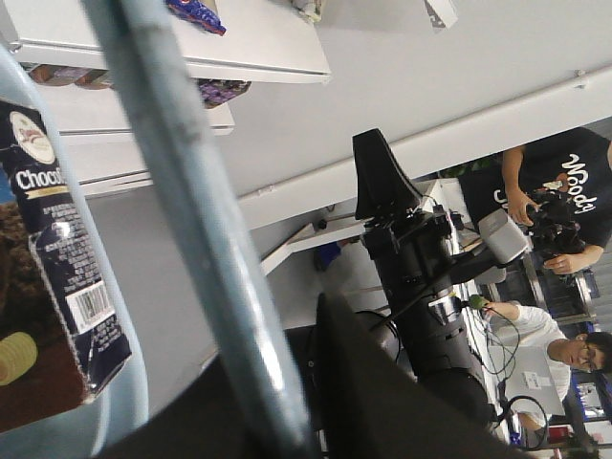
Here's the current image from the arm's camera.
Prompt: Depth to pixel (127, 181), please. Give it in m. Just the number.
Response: 1.283

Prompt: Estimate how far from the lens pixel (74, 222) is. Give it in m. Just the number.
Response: 0.199

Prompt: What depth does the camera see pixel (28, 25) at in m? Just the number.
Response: 0.433

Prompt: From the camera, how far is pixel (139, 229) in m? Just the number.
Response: 1.501

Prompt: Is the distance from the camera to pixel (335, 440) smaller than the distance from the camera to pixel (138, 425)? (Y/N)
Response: Y.

